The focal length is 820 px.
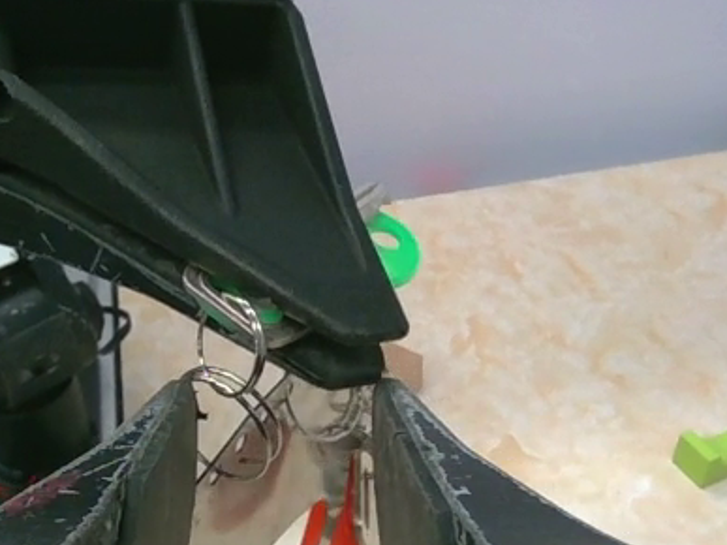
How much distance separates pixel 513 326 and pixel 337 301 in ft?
1.665

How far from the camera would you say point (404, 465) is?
0.105 meters

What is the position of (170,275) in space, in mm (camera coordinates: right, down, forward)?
(-35, 1, 145)

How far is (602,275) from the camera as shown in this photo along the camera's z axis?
68.4 centimetres

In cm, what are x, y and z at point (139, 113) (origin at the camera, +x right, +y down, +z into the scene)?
(-4.3, -3.0, 15.4)

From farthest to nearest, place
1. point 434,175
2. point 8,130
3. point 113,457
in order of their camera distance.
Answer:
point 434,175
point 8,130
point 113,457

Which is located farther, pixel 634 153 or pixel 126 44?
pixel 634 153

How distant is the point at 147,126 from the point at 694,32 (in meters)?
0.806

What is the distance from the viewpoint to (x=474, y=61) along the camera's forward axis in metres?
0.788

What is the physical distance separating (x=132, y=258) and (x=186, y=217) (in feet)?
0.051

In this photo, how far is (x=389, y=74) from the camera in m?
0.770

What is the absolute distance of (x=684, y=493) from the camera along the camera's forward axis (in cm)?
50.3

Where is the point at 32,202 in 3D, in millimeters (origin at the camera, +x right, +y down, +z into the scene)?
(-62, -13, 149)

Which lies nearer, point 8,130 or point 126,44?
point 8,130

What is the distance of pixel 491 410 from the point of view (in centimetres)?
55.9

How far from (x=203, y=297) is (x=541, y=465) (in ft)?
1.378

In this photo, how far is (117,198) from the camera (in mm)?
140

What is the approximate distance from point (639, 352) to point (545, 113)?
324mm

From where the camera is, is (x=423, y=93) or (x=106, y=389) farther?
(x=423, y=93)

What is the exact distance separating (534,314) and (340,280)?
51.9cm

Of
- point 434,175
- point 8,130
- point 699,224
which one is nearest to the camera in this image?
point 8,130

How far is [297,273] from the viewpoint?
14.0 centimetres

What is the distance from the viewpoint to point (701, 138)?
91.6 cm
